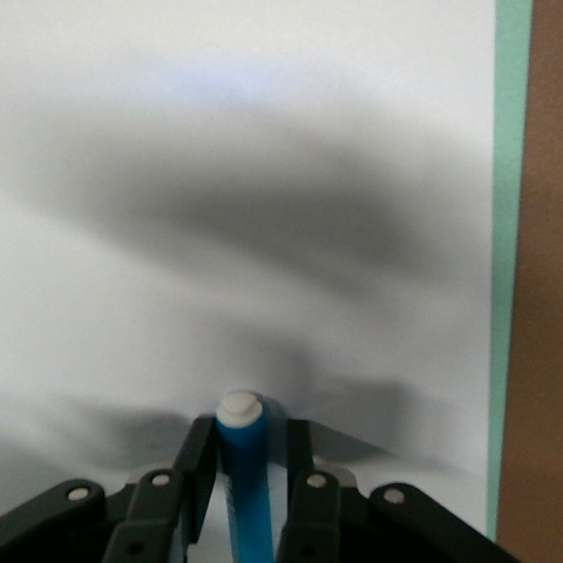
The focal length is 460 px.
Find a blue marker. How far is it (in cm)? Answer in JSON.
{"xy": [242, 421], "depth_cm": 14.5}
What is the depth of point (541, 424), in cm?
15.7
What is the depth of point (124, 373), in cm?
15.8
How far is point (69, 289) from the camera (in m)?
0.150
